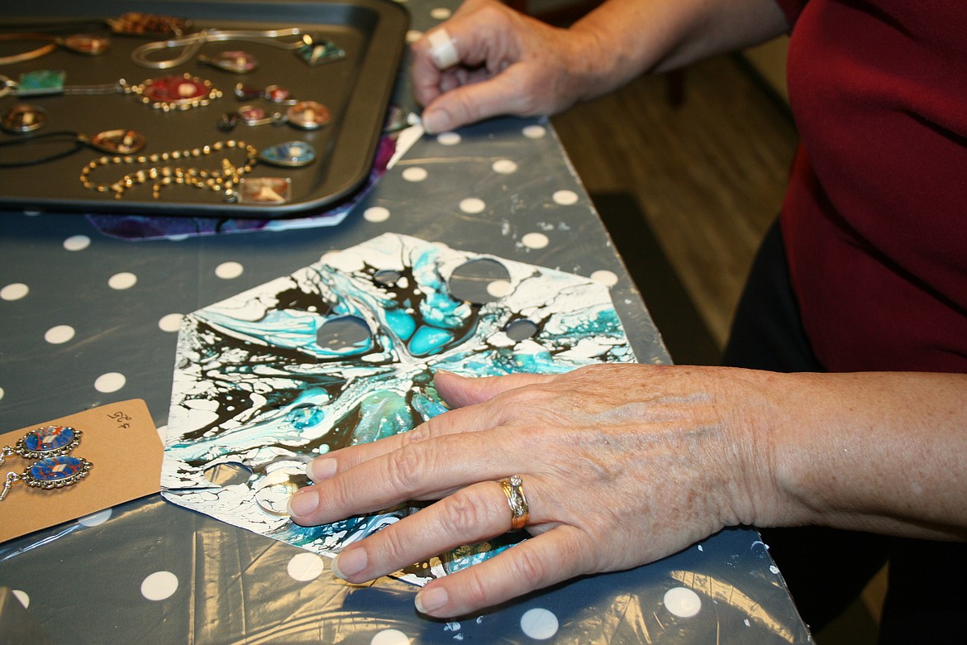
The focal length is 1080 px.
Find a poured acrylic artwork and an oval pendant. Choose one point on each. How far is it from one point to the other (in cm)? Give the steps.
Poured acrylic artwork: pixel (359, 373), depth ≈ 43.8 cm
Oval pendant: pixel (177, 92), depth ≈ 55.1 cm
Gap across the image ≈ 17.4 cm
Depth gap = 55.1 - 43.8 = 11.3 cm
Total distance = sqrt(gap across the image^2 + depth gap^2) = sqrt(17.4^2 + 11.3^2) = 20.7 cm
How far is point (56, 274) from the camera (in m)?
0.476
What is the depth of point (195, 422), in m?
0.419
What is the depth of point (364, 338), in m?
0.454
